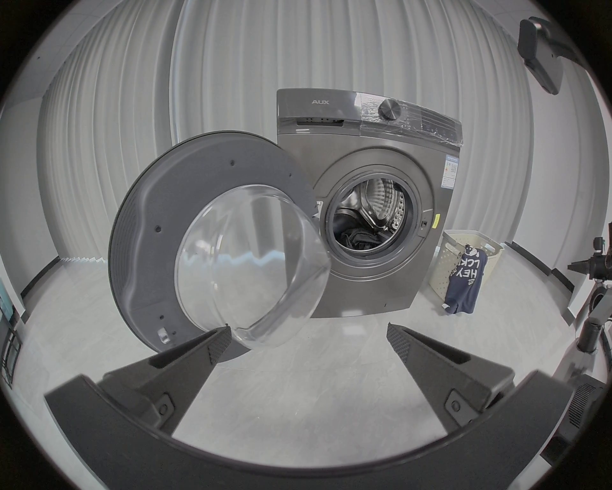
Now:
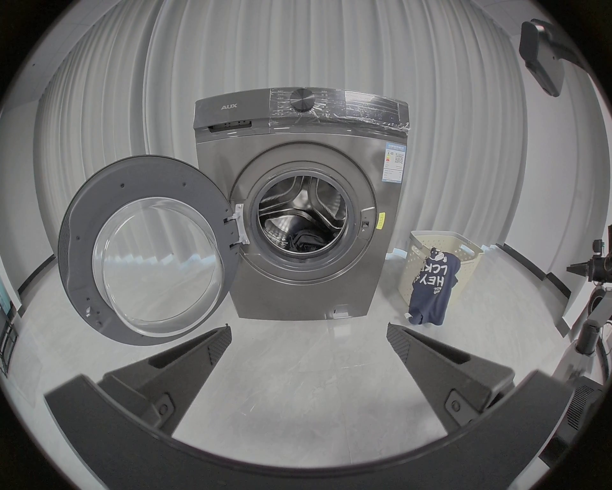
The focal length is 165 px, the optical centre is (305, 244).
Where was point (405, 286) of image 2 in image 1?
[437, 281]
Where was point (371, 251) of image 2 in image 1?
[425, 247]
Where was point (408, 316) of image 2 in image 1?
[446, 306]
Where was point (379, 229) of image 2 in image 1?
[433, 228]
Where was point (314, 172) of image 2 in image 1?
[391, 175]
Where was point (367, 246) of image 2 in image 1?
[423, 243]
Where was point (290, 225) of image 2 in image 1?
[335, 224]
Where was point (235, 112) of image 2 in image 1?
[327, 109]
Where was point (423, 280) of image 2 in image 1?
[459, 273]
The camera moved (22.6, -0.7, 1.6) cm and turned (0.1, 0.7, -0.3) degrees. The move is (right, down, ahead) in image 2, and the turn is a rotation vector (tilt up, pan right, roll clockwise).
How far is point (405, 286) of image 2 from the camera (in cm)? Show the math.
Same point in image 1: (437, 281)
Lens distortion: too large to triangulate
Depth ≈ 78.3 cm
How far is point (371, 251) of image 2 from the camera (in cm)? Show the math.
Same point in image 1: (425, 247)
Lens distortion: too large to triangulate
Depth ≈ 53.5 cm
